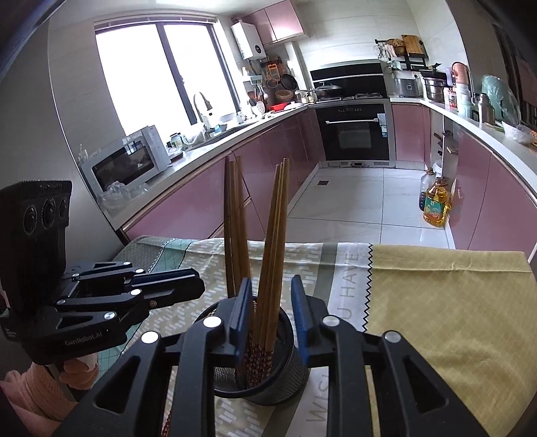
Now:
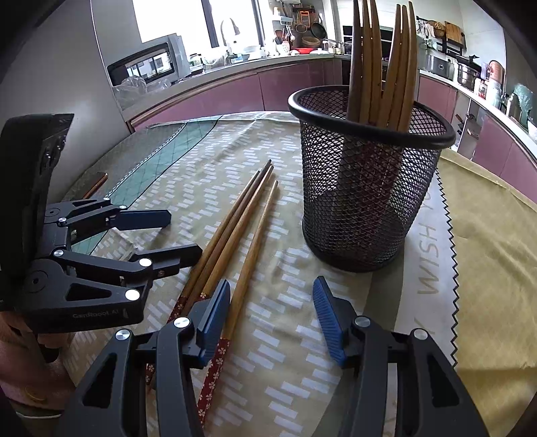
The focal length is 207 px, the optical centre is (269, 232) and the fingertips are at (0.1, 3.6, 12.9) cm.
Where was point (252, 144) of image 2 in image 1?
[210, 285]
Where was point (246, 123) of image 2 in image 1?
[207, 258]
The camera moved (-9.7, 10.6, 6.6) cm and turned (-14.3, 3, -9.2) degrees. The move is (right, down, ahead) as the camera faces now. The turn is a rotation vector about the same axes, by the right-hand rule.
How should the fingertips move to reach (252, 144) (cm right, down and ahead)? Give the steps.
In image 1: (210, 285)
Lens distortion: too large to triangulate
Estimated depth ≈ 25.8 cm
Right of the camera ≈ -2.3 cm
Down from the camera ≈ -11.8 cm
Offset = (right, down, depth) - fingertips = (-2.3, -11.8, 25.8) - (0.1, 3.6, 12.9) = (-2.4, -15.4, 12.9) cm
Between the fingers? no
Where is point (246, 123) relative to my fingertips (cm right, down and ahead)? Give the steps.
In image 1: (207, 258)
Lens distortion: too large to triangulate
Estimated depth ≈ 29.2 cm
Right of the camera ≈ -3.6 cm
Down from the camera ≈ -17.2 cm
Offset = (right, down, depth) - fingertips = (-3.6, -17.2, 29.2) - (0.1, 3.6, 12.9) = (-3.7, -20.8, 16.3) cm
Between the fingers? no
